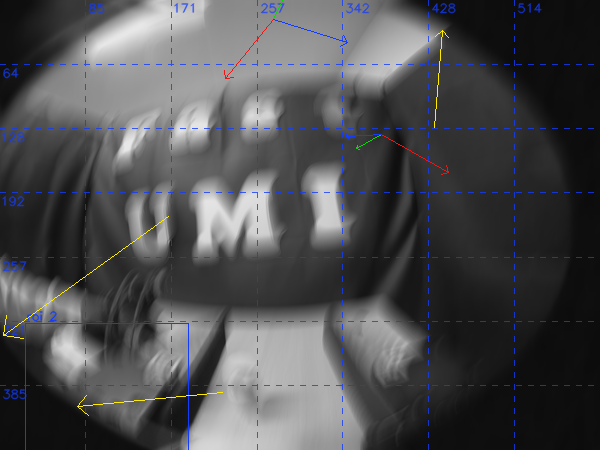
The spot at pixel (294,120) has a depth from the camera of 87.5cm.
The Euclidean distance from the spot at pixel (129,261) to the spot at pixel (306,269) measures 85.4cm.
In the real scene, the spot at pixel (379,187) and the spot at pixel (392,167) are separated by 14.3cm, point to point.
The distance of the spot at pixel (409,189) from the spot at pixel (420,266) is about 39.4cm.
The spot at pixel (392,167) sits 81.5cm from the camera.
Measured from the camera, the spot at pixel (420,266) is 77.7cm away.
